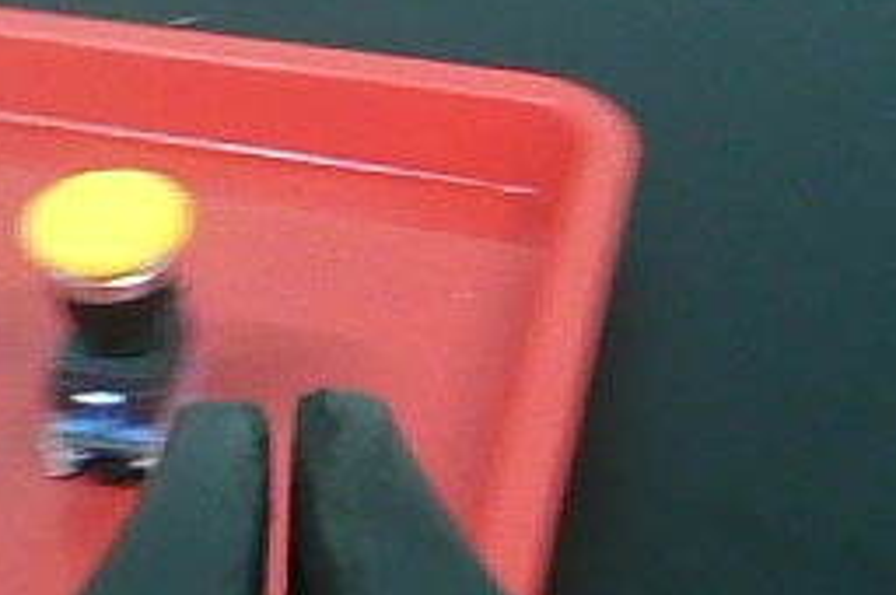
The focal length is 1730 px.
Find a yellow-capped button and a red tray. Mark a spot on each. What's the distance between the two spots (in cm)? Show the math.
Yellow-capped button: pixel (113, 222), depth ≈ 41.6 cm
Red tray: pixel (407, 236), depth ≈ 52.8 cm
Offset in the image plane ≈ 8.0 cm
Depth offset = 52.8 − 41.6 = 11.2 cm
Total distance = √(offset in the image plane² + depth offset²) = √(8.0² + 11.2²) = 13.8 cm
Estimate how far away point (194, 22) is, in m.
0.643
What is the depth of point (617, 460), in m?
0.449
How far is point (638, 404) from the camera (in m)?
0.465
